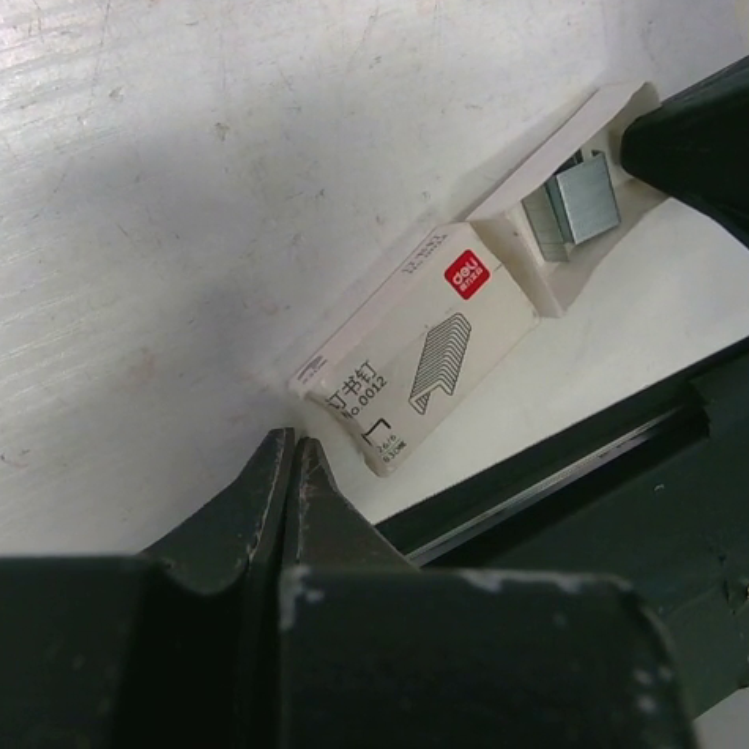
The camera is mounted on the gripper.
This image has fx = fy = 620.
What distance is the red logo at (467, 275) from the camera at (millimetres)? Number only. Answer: 136
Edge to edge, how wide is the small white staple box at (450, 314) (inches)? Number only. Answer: 1.2
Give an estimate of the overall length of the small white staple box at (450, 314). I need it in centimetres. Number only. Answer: 5.0
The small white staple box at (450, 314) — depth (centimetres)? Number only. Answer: 13.7
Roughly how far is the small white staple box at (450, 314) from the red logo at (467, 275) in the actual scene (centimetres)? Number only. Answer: 0.9
